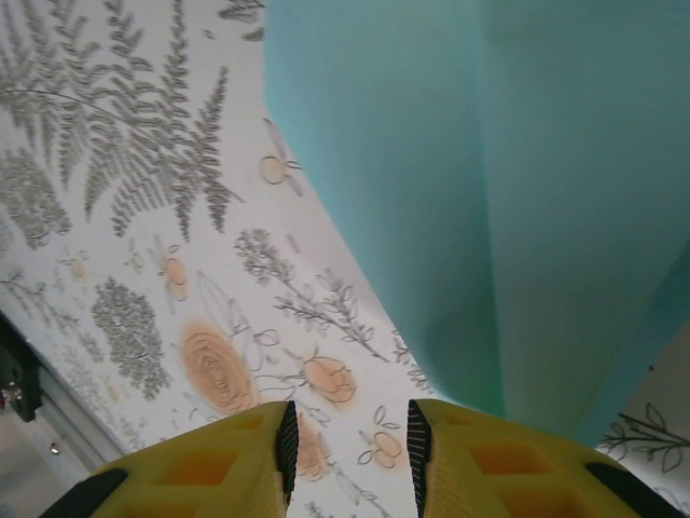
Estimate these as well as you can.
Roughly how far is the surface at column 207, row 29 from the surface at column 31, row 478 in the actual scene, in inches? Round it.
about 18 in
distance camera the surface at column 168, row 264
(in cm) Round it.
about 16 cm
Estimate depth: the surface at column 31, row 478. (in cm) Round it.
about 39 cm
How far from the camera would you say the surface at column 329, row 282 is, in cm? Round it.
about 12 cm
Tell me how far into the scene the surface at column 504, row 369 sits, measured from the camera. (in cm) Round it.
about 10 cm
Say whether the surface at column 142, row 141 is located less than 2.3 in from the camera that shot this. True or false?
false
